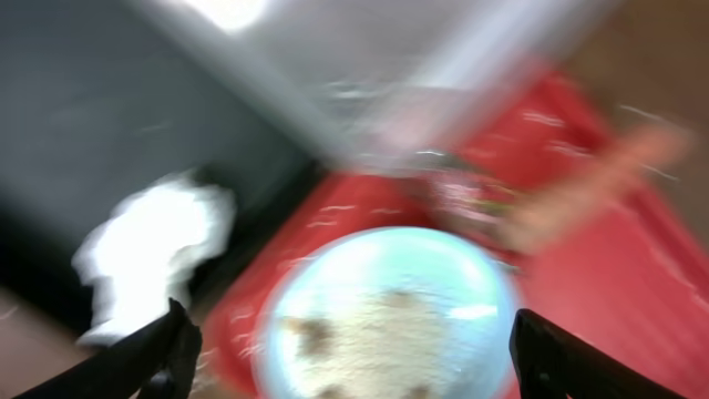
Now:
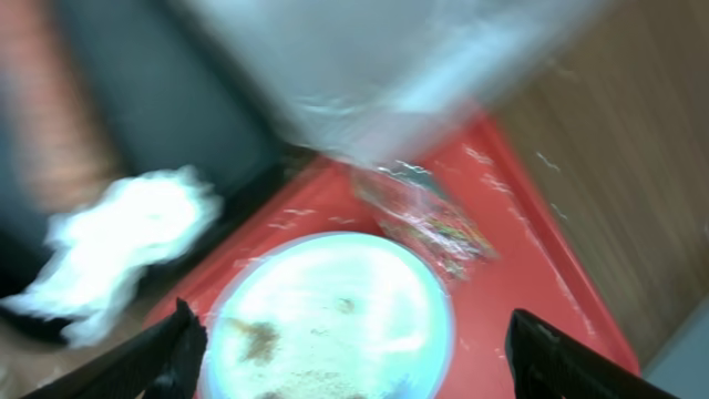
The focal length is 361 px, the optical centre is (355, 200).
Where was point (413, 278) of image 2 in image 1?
[472, 266]
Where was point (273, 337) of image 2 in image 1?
[329, 333]
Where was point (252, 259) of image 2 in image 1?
[299, 259]
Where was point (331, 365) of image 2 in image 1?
[391, 355]
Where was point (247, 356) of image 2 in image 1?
[306, 351]
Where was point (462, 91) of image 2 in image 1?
[517, 43]
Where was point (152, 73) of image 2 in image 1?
[172, 88]
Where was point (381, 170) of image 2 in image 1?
[425, 152]
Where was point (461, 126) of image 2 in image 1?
[518, 87]
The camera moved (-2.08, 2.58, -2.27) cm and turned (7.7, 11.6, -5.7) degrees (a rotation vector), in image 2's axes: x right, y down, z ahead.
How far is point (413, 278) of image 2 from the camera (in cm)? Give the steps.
Same point in image 1: (472, 266)
Lens distortion: small
Without the rotation = (472, 266) rotated by (-7.7, -11.6, 5.7) degrees = (389, 322)
Parallax in y = 322 - 278 = 44 px
Pixels from centre = 322 - 200 = 122 px
Depth = (focal length * move down - pixels from centre * move ahead) / parallax = (361 * 2.58 - 122 * (-2.27)) / 44 = (931.38 - (-276.94)) / 44 = 1208.32 / 44 = 27.5 cm
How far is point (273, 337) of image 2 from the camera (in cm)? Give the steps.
Same point in image 1: (329, 333)
Lens distortion: small
Without the rotation = (329, 333) rotated by (-7.7, -11.6, 5.7) degrees = (232, 391)
Parallax in y = 391 - 337 = 54 px
Pixels from centre = 391 - 200 = 191 px
Depth = (focal length * move down - pixels from centre * move ahead) / parallax = (361 * 2.58 - 191 * (-2.27)) / 54 = (931.38 - (-433.57)) / 54 = 1364.95 / 54 = 25.3 cm
